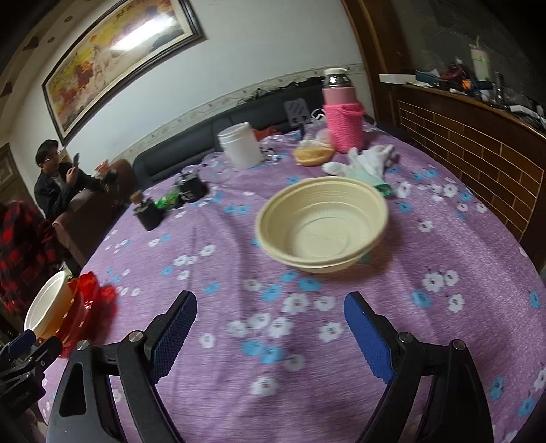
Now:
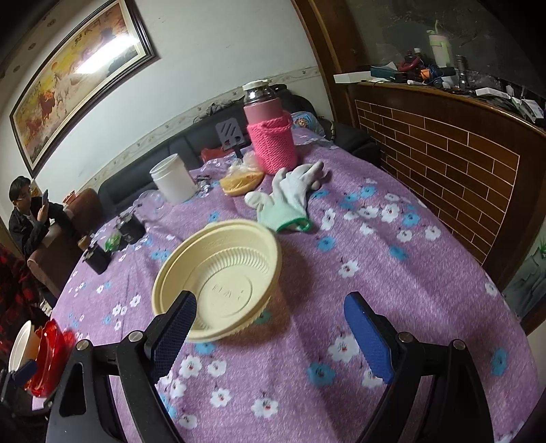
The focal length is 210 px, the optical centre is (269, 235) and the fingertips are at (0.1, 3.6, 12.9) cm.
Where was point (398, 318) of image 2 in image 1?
[466, 262]
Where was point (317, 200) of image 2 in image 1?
[392, 174]
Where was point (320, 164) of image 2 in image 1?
[393, 147]
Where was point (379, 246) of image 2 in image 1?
[449, 209]
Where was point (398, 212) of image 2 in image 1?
[456, 191]
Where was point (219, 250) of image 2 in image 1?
[314, 203]
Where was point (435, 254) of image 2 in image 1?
[485, 222]
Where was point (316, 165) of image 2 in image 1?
[390, 147]
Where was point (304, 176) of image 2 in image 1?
[380, 154]
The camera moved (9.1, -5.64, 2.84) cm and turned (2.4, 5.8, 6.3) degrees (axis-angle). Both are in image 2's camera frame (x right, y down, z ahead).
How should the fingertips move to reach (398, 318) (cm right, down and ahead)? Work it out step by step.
Match in image 1: (466, 262)
Lens distortion: too large to triangulate
Depth by eye ~ 14.1 cm
Right of the camera ~ 10.7 cm
Down from the camera ~ 6.9 cm
Offset = (right, down, depth) - fingertips = (10.7, 6.9, 14.1) - (0.1, 3.6, 12.9) = (10.6, 3.3, 1.2) cm
Between the fingers? no
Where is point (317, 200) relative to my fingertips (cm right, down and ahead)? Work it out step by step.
Match in image 1: (392, 174)
Lens distortion: too large to triangulate
Depth by eye ~ 27.6 cm
Right of the camera = (x - centre x) * depth / focal length = (317 - 269) * 27.6 / 210 = 6.3 cm
Down from the camera = (y - centre y) * depth / focal length = (200 - 235) * 27.6 / 210 = -4.6 cm
Offset = (right, down, depth) - fingertips = (6.3, -4.6, 27.6) - (0.1, 3.6, 12.9) = (6.2, -8.2, 14.7) cm
Between the fingers? no
